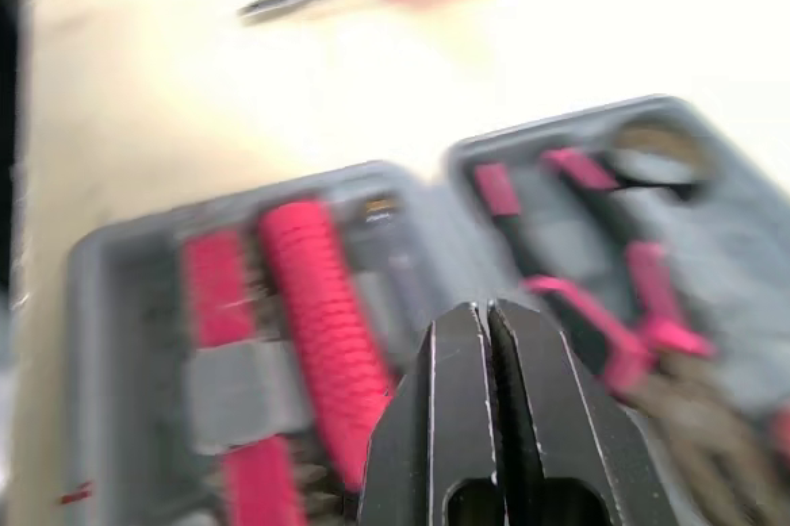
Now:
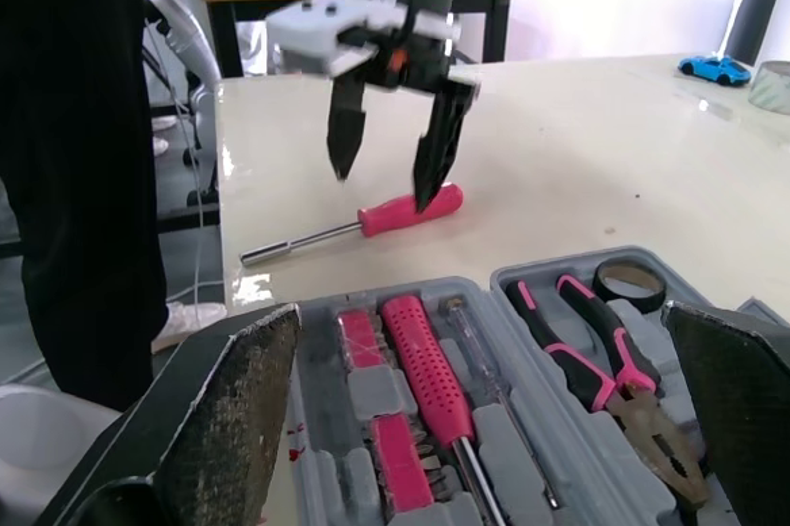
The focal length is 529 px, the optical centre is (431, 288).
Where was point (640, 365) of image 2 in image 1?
[680, 311]
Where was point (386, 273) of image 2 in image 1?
[279, 153]
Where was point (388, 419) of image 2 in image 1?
[250, 453]
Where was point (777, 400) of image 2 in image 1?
on the gripper
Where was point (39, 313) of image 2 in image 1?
out of view
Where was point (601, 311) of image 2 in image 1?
[618, 212]
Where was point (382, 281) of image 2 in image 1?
[272, 168]
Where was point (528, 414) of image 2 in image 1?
hidden
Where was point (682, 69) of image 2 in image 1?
out of view
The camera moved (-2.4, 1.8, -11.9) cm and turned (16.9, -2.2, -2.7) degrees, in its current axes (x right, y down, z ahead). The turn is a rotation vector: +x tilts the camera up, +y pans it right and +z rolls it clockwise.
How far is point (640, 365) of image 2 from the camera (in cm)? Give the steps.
Same point in image 1: (680, 311)
Lens distortion: small
Without the rotation = (680, 311) rotated by (-16.9, 2.2, 2.7) degrees = (717, 490)
Disparity in y = 490 − 365 = 125 px
Pixels from centre = 490 − 288 = 202 px
Depth = (focal length × move down − pixels from centre × move ahead) / disparity = (529 × 1.8 − 202 × (-11.9)) / 125 = (952.2 − (-2403.8)) / 125 = 3356 / 125 = 26.8 cm
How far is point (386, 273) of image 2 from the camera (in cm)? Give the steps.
Same point in image 1: (279, 153)
Lens distortion: small
Without the rotation = (279, 153) rotated by (-16.9, 2.2, 2.7) degrees = (308, 306)
Disparity in x = 308 − 386 = -78 px
Pixels from centre = 308 − 431 = -123 px
Depth = (focal length × move right − pixels from centre × move ahead) / disparity = (529 × (-2.4) − (-123) × (-11.9)) / (-78) = (-1269.6 − 1463.7) / (-78) = -2733.3 / (-78) = 35.0 cm
